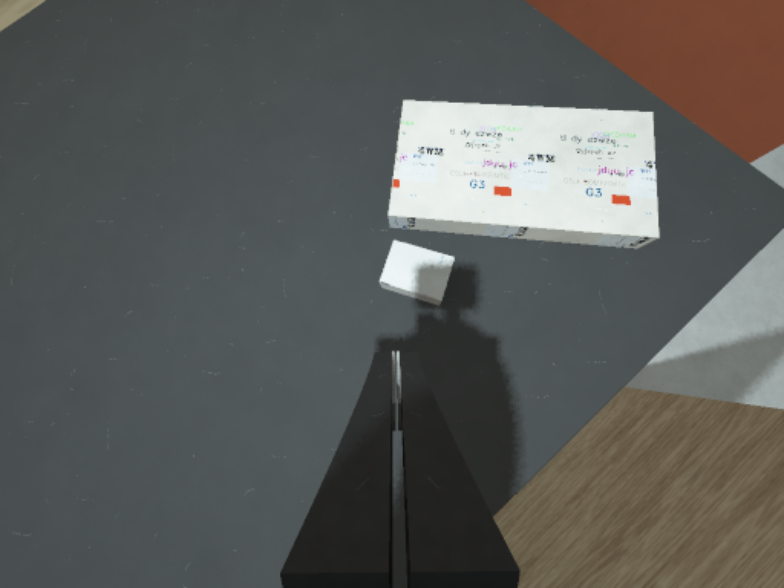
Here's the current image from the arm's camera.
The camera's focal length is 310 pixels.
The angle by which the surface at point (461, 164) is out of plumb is 90 degrees.
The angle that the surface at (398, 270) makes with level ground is 0 degrees.
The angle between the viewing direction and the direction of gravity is 12 degrees.
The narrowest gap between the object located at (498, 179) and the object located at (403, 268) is 2.2 cm.
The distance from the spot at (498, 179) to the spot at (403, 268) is 12.1 cm.
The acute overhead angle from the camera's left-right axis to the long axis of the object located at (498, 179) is 7 degrees.
